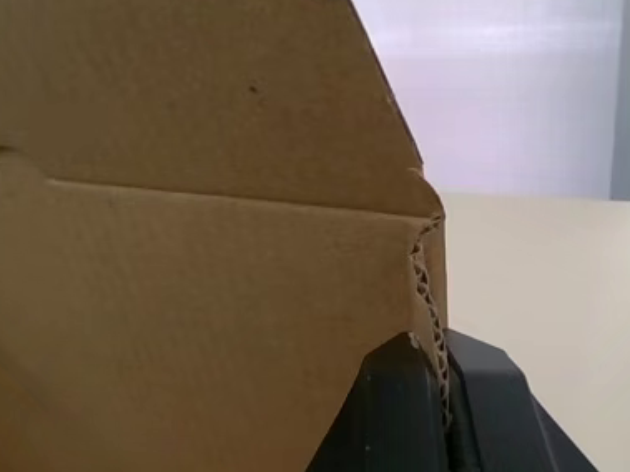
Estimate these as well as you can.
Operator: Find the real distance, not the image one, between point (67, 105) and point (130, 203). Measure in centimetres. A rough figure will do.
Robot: Straight line: 2 centimetres.
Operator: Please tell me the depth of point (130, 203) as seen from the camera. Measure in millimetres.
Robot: About 120 millimetres.
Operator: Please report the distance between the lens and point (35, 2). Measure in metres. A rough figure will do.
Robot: I'd say 0.10 metres.
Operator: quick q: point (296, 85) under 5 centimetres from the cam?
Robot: no
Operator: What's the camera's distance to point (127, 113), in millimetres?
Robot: Point (127, 113) sits about 107 millimetres away.
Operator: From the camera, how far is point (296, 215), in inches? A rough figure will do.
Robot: Maybe 4 inches.
